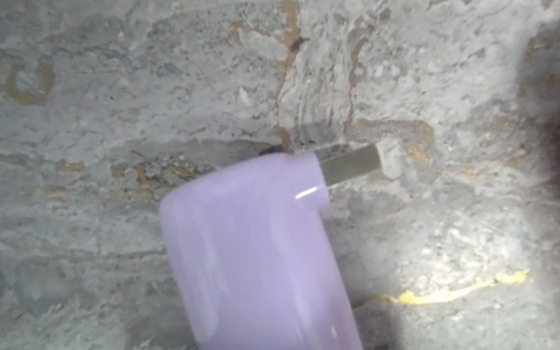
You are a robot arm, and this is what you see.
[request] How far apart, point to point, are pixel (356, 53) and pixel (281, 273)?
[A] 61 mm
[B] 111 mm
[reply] [A]
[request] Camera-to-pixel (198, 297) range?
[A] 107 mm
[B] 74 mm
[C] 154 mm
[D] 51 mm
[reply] [B]
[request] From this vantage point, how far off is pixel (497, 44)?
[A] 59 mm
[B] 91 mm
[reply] [B]
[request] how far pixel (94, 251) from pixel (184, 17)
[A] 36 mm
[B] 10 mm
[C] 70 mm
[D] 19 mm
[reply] [C]
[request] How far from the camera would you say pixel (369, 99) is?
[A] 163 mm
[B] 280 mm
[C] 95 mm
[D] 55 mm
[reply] [C]
